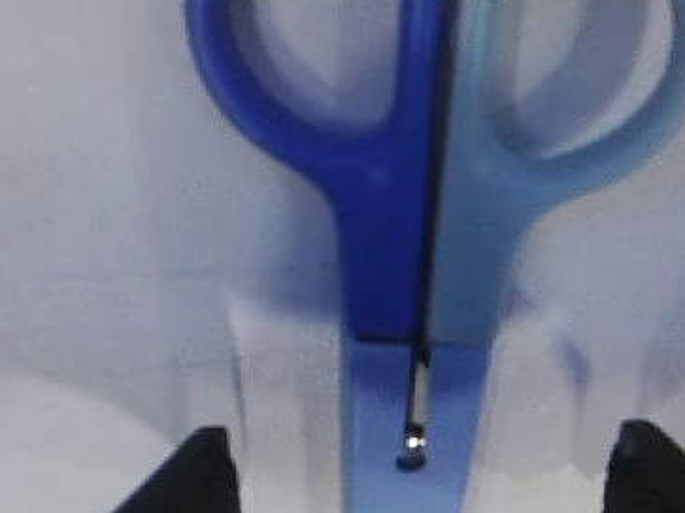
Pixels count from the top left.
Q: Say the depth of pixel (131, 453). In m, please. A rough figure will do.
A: 0.13 metres.
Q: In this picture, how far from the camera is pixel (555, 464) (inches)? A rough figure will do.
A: 5 inches.
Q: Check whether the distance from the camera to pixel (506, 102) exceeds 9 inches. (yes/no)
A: No.
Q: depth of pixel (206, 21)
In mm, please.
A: 96 millimetres.
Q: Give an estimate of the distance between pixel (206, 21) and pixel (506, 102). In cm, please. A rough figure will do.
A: 3 centimetres.
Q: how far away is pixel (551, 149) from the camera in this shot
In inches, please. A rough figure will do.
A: 4 inches.
